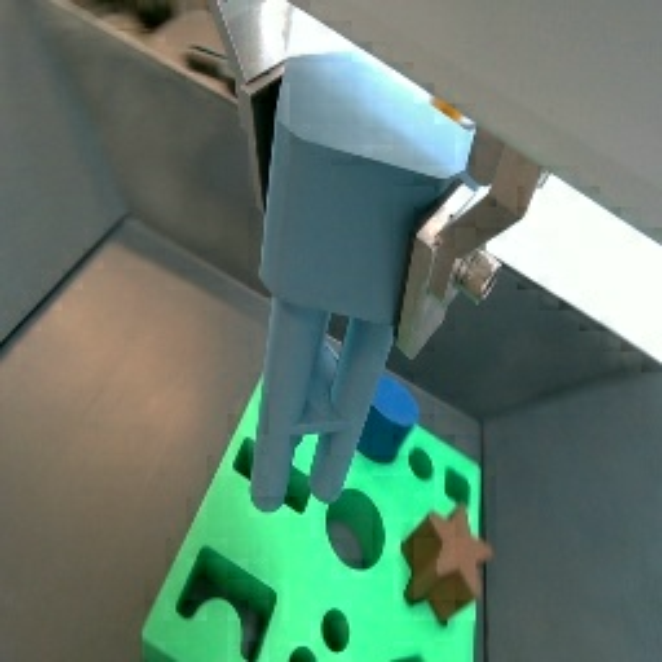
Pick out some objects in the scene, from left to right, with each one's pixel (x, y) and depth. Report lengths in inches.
green shape sorting board: [306, 580], 12.0 in
brown star block: [443, 557], 11.6 in

